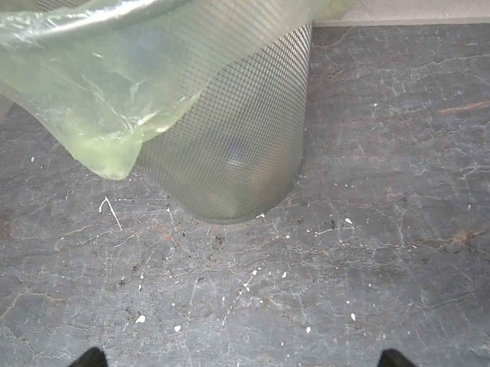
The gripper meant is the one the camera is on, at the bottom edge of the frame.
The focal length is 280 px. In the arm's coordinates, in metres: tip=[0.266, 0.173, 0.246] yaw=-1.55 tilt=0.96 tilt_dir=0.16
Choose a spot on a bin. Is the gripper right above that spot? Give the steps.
Bin: pixel (241, 126)
Where the gripper would land: (292, 358)
Offset right in the picture ≈ -0.018 m
Offset up in the picture ≈ 0.149 m
Picture right, in the arm's axes = (cos(yaw), sin(yaw)) = (cos(-1.55), sin(-1.55)) = (0.021, -1.000)
Picture up, in the arm's axes = (-sin(yaw), cos(yaw)) = (1.000, 0.021)
Move = offset right × picture right + offset up × picture up = -0.018 × (0.021, -1.000) + 0.149 × (1.000, 0.021) = (0.149, 0.021) m
Target = tip + move = (0.266, 0.173) + (0.149, 0.021) = (0.415, 0.194) m
Length of the move = √(0.149² + 0.021²) = 0.150 m
Lined up (within 0.02 m)? 0.150 ≥ 0.02, so no
